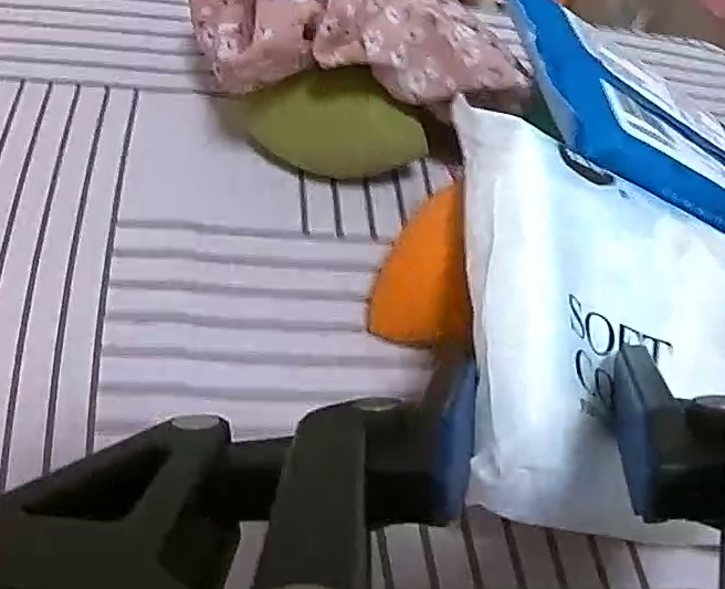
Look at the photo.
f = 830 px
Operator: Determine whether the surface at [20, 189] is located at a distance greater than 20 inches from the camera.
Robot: No
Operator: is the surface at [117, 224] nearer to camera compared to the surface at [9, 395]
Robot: No
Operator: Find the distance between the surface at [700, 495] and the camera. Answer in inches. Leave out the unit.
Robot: 3.9
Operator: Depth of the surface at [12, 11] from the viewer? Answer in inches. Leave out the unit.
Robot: 11.0
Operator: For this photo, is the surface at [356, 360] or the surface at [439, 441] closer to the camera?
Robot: surface at [439, 441]
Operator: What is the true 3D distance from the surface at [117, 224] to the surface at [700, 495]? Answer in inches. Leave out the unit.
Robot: 7.0
